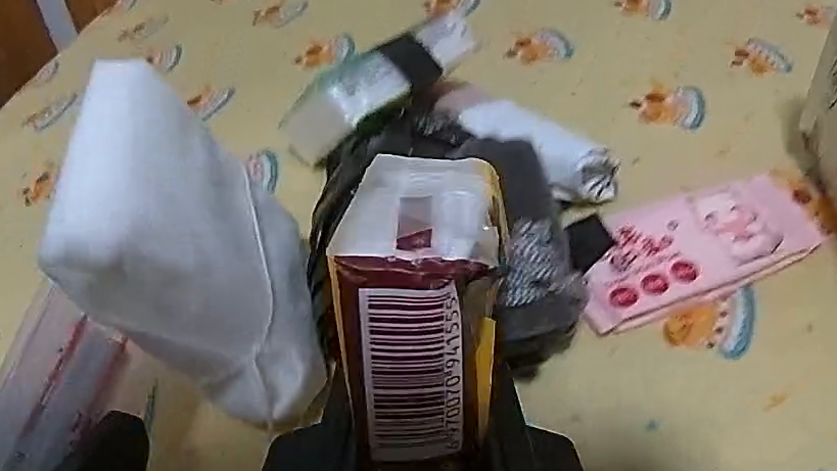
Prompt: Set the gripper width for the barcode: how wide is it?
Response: about 0.014 m

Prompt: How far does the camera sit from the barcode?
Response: about 0.086 m

